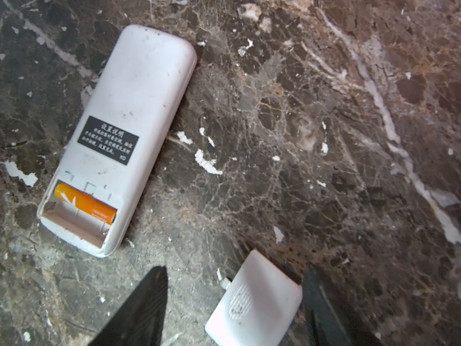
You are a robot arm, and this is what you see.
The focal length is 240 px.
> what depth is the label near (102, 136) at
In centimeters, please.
14.8
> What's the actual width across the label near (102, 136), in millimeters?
17
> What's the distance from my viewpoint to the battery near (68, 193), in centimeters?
14.5
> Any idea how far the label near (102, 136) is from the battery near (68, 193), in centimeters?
3.7
